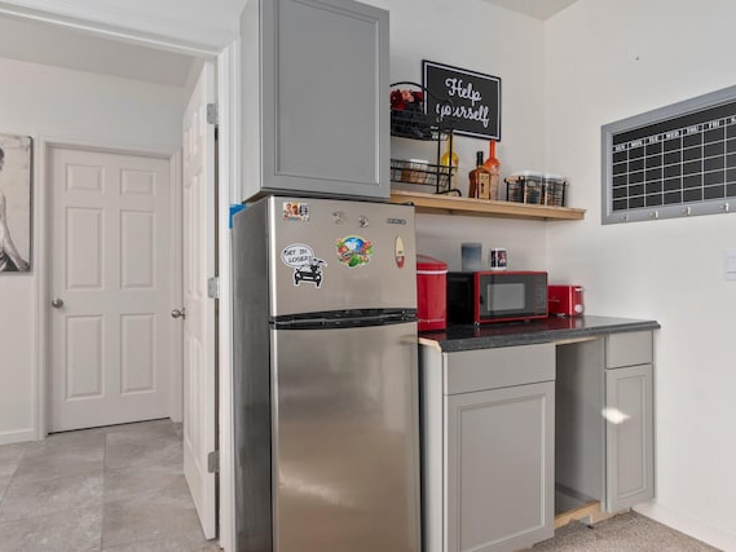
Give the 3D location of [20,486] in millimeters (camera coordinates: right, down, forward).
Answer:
(-1909, 1157, 2704)

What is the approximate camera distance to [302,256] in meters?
1.60

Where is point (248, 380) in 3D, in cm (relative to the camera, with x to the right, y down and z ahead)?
(-45, 40, 186)

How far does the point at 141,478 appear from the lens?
2812mm

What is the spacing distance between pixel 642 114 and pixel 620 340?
1.09m

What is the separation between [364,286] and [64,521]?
192cm

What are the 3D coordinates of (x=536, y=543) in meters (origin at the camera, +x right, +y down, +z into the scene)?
(0.69, 1.10, 2.02)

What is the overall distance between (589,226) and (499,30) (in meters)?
1.18

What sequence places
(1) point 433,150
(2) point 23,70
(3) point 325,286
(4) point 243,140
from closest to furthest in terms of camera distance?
(3) point 325,286 → (4) point 243,140 → (1) point 433,150 → (2) point 23,70

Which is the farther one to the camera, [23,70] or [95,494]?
[23,70]

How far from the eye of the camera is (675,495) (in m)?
2.22

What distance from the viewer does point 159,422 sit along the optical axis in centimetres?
390

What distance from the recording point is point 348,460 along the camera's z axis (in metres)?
1.67

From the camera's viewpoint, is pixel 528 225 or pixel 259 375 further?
pixel 528 225

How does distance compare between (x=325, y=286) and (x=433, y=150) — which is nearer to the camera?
(x=325, y=286)

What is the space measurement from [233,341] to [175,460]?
1.49 meters

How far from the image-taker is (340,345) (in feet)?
5.42

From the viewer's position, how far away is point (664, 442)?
2260 millimetres

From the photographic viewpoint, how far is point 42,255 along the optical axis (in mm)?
3468

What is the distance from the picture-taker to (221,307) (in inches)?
82.8

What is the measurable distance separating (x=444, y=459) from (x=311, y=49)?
4.98 feet

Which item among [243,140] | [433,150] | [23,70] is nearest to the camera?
[243,140]

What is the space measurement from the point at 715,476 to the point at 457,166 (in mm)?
1781
